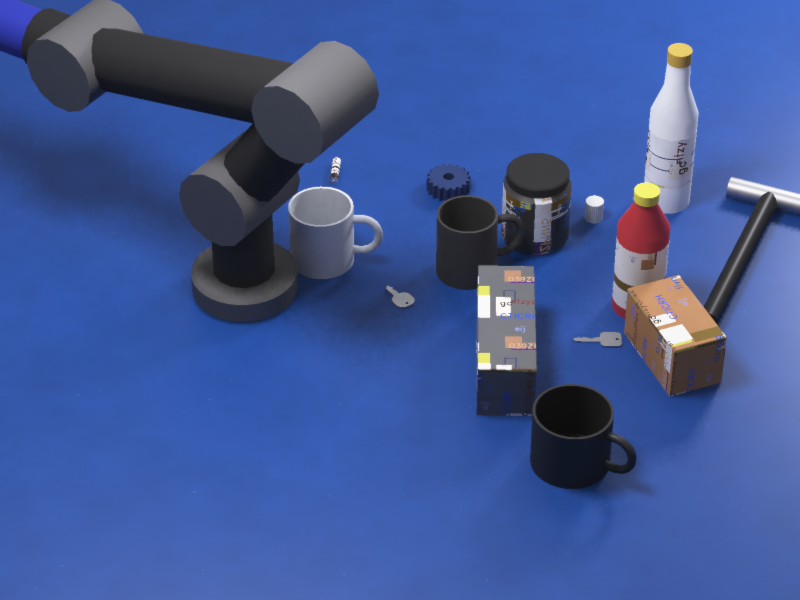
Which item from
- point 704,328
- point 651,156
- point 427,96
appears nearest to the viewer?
point 704,328

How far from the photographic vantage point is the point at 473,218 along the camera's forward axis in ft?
9.58

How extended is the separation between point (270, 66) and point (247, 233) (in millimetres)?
218

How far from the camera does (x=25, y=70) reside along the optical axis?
326.4 cm

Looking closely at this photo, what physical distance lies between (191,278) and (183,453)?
281 mm

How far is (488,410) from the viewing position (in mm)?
2723

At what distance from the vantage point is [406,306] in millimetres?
2872

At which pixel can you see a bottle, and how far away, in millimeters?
[673,133], 2939 millimeters

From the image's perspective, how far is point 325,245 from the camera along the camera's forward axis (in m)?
2.88

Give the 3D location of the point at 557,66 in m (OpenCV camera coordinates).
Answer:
(0.218, -0.324, 3.273)

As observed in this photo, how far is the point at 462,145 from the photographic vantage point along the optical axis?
3.13 metres

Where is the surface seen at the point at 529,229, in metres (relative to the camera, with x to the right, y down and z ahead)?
(0.160, -0.087, 2.923)

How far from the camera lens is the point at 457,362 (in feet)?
9.19

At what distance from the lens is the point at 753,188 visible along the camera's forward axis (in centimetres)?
301.9

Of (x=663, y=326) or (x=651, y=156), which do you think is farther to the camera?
(x=651, y=156)

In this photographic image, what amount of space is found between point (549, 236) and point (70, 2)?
87.8 centimetres

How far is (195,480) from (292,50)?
860mm

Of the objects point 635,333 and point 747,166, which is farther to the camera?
point 747,166
